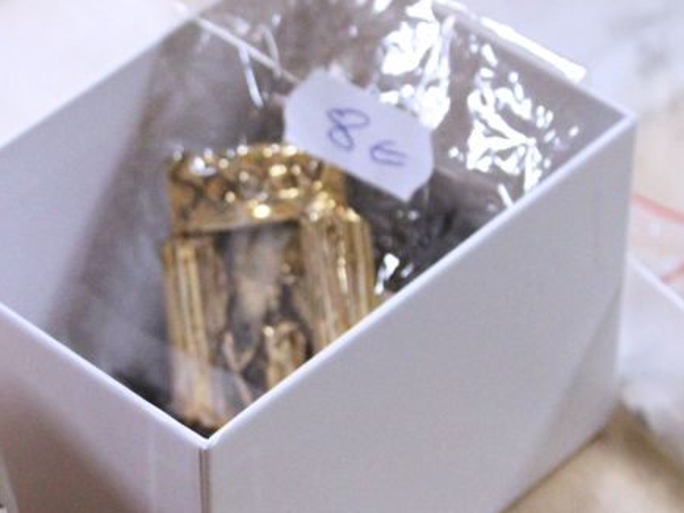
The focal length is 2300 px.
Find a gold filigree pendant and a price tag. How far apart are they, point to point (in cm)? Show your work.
Gold filigree pendant: at (257, 274), depth ≈ 43.1 cm
Price tag: at (359, 134), depth ≈ 43.6 cm
Offset in the image plane ≈ 3.3 cm
Depth offset = 43.6 − 43.1 = 0.5 cm
Straight-line distance = √(offset in the image plane² + depth offset²) = √(3.3² + 0.5²) = 3.3 cm
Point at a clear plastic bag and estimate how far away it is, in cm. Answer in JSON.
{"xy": [266, 233], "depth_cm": 43.2}
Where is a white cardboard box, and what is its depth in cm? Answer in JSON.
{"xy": [288, 460], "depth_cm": 37.5}
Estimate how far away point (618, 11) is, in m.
0.506
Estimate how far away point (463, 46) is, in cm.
44.1
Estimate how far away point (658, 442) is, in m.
0.442
